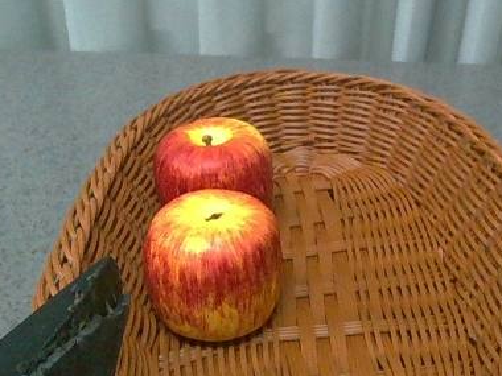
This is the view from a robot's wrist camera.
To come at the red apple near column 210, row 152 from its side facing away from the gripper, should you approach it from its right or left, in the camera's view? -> left
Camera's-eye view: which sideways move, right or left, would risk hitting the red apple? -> left
